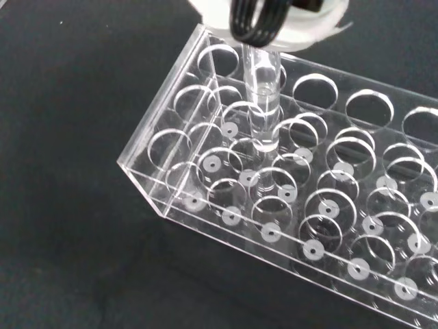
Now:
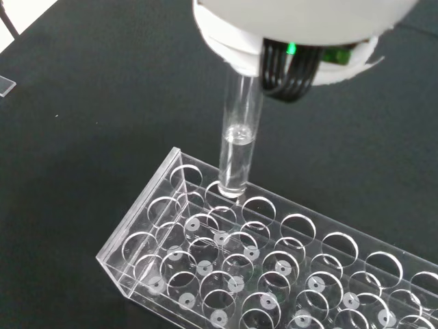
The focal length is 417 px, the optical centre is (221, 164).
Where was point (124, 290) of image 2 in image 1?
[159, 208]
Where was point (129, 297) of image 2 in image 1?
[165, 215]
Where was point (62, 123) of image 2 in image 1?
[67, 29]
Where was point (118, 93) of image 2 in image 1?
out of view
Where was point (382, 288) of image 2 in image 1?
out of view
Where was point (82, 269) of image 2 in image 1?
[108, 189]
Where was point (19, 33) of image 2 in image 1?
out of view
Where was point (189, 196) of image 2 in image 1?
[222, 95]
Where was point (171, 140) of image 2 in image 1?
hidden
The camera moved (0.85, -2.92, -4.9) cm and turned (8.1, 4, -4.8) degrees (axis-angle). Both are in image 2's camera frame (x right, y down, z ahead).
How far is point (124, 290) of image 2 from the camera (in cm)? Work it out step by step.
Match in image 1: (159, 208)
Lens distortion: small
With the camera's turn undone = (159, 208) rotated by (-8.1, -4, 4.8) degrees = (121, 263)
Parallax in y = 263 - 290 = -27 px
Pixels from centre = 263 - 164 = 99 px
Depth = (focal length × move down - pixels from centre × move ahead) / parallax = (417 × (-2.92) - 99 × (-4.9)) / (-27) = (-1217.64 - (-485.1)) / (-27) = -732.54 / (-27) = 27.1 cm
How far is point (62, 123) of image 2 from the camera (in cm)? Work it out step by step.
Match in image 1: (67, 29)
Lens distortion: small
With the camera's turn undone = (67, 29) rotated by (-8.1, -4, 4.8) degrees = (49, 76)
Parallax in y = 76 - 123 = -47 px
Pixels from centre = 76 - 164 = -88 px
Depth = (focal length × move down - pixels from centre × move ahead) / parallax = (417 × (-2.92) - (-88) × (-4.9)) / (-47) = (-1217.64 - 431.2) / (-47) = -1648.84 / (-47) = 35.1 cm
